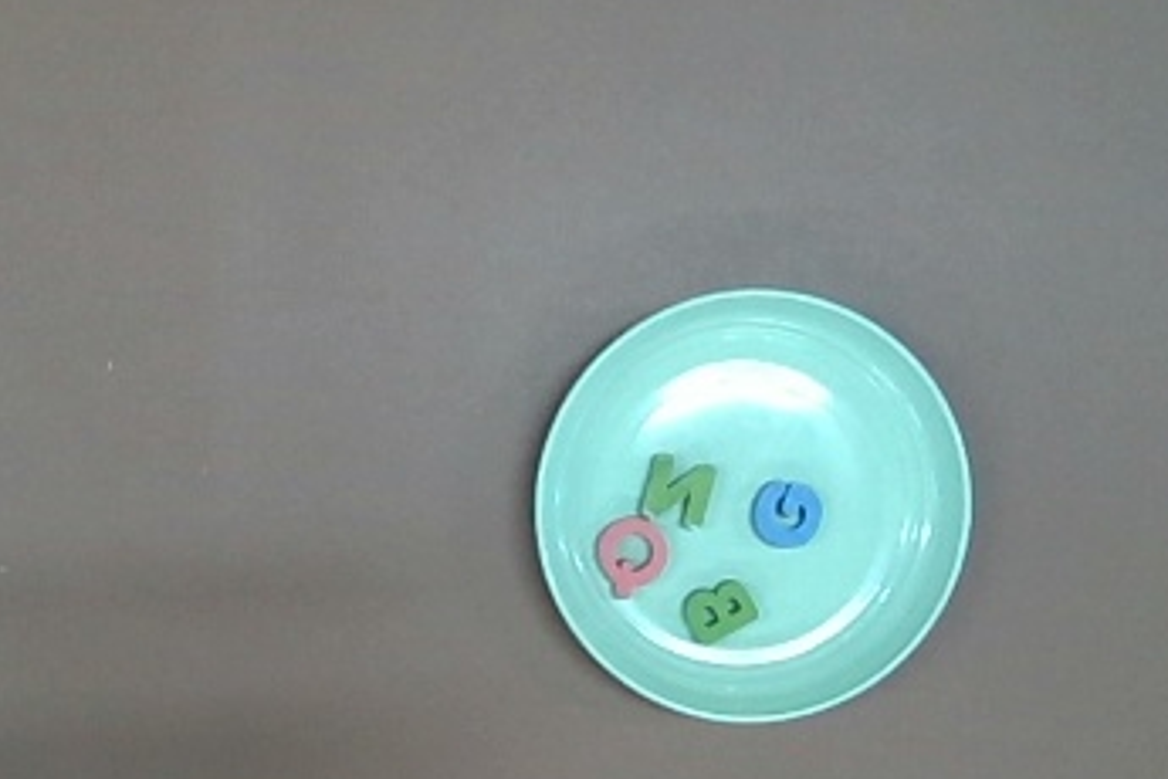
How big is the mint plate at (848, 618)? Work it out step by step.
Physical size ≈ 20.0 cm
Opposite edges: (533, 506), (973, 506)
Apparent size = 973 - 533 = 440 px
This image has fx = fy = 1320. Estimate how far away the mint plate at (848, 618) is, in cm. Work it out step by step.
Depth = focal length · physical size / apparent size = 1320 · 20.0 / 440 = 60.0 cm
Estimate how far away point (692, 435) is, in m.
0.615
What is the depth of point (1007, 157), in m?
0.604
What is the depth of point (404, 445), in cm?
62.2
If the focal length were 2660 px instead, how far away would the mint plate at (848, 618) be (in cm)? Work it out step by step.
Depth = focal length · physical size / apparent size = 2660 · 20.0 / 440 = 120.9 cm
